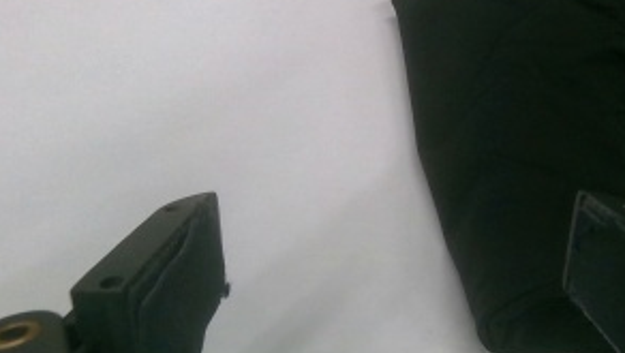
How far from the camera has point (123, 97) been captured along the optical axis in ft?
0.663

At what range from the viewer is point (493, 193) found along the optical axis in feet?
0.539

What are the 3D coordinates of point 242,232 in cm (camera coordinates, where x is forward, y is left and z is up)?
(17.3, 2.5, -2.1)

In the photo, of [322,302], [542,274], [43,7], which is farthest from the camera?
[43,7]

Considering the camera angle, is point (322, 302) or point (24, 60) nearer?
point (322, 302)

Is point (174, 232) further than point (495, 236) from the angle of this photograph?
No

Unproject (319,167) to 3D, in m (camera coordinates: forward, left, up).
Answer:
(0.191, -0.004, 0.003)

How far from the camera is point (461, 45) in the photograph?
0.671 ft

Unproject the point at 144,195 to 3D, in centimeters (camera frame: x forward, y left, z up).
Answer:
(17.7, 6.2, -0.7)

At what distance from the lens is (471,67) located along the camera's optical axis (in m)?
0.197

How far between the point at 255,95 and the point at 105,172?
0.227 feet

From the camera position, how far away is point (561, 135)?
17.3 centimetres

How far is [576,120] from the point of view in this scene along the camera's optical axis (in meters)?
0.176

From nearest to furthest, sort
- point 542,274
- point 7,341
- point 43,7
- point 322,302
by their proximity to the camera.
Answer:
1. point 7,341
2. point 542,274
3. point 322,302
4. point 43,7

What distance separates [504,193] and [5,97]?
0.650ft

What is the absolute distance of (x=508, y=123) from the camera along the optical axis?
178 mm

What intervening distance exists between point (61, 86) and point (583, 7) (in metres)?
0.226

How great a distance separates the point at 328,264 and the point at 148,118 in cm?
9.6

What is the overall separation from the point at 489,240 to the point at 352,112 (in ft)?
0.282

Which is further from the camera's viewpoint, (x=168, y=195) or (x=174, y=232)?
(x=168, y=195)

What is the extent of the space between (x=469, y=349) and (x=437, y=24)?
0.143 metres

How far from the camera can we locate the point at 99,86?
0.670ft

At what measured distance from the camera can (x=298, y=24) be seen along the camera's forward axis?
0.787 ft
